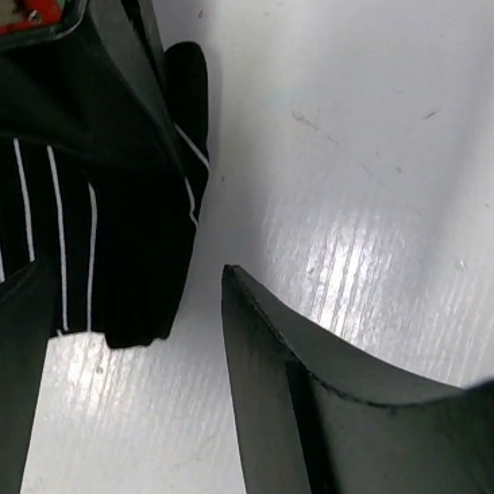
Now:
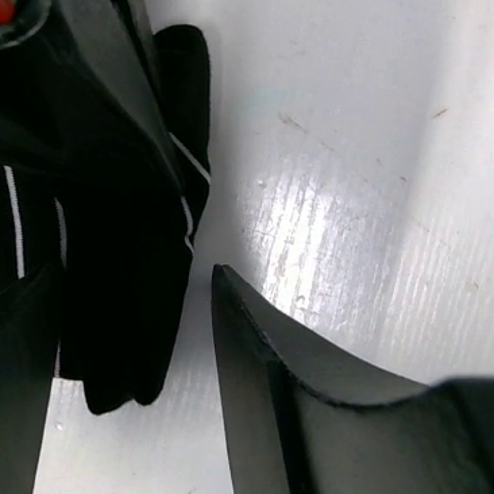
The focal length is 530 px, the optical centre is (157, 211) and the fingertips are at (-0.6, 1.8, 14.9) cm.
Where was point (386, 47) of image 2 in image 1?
[385, 59]
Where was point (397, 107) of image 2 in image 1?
[394, 108]
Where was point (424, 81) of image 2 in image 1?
[417, 87]
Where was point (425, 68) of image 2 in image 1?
[419, 76]
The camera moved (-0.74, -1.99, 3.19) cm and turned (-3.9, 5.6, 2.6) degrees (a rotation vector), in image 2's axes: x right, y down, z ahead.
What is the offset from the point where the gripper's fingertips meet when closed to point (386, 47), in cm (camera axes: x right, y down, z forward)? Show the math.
In image 1: (385, 59)
Lens distortion: small
With the camera's turn undone = (385, 59) rotated by (3.9, -5.6, -2.6) degrees = (322, 16)
Parallax in x = 322 - 386 = -64 px
Pixels from centre = 322 - 157 = 165 px
Depth = (focal length × move right - pixels from centre × move ahead) / parallax = (530 × (-0.74) - 165 × 3.19) / (-64) = (-392.2 - 526.35) / (-64) = -918.55 / (-64) = 14.4 cm
Right of the camera = (x - centre x) × depth / focal length = (386 - 157) × 14.4 / 530 = 6.2 cm
Down from the camera = (y - centre y) × depth / focal length = (47 - 211) × 14.4 / 530 = -4.5 cm
From the fingertips = (right, down, depth) - fingertips = (6.2, -4.5, 14.4) - (-0.6, 1.8, 14.9) = (6.8, -6.3, -0.5) cm
Between the fingers? no
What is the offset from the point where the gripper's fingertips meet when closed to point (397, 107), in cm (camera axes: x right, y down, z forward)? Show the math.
In image 1: (394, 108)
Lens distortion: small
With the camera's turn undone = (394, 108) rotated by (3.9, -5.6, -2.6) degrees = (332, 65)
Parallax in x = 332 - 397 = -65 px
Pixels from centre = 332 - 157 = 175 px
Depth = (focal length × move right - pixels from centre × move ahead) / parallax = (530 × (-0.74) - 175 × 3.19) / (-65) = (-392.2 - 558.25) / (-65) = -950.45 / (-65) = 14.6 cm
Right of the camera = (x - centre x) × depth / focal length = (397 - 157) × 14.6 / 530 = 6.6 cm
Down from the camera = (y - centre y) × depth / focal length = (107 - 211) × 14.6 / 530 = -2.9 cm
From the fingertips = (right, down, depth) - fingertips = (6.6, -2.9, 14.6) - (-0.6, 1.8, 14.9) = (7.2, -4.7, -0.3) cm
Between the fingers? no
